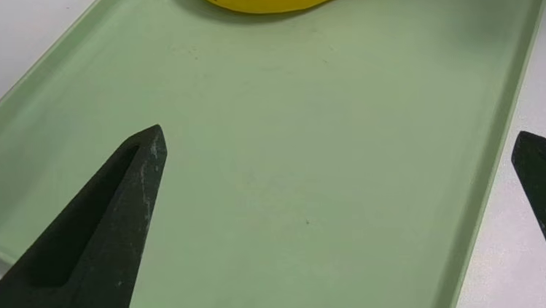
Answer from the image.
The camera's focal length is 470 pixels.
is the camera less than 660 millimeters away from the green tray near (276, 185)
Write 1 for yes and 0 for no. 1
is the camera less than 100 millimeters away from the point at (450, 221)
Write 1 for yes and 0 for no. 0
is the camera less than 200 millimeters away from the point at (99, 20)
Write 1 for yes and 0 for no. 0
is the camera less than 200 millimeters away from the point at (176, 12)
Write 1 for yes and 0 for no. 0
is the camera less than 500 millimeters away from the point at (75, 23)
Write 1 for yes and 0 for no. 1
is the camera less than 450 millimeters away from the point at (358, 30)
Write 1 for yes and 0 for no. 1
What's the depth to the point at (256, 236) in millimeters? 256
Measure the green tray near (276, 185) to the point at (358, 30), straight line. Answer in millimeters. 130
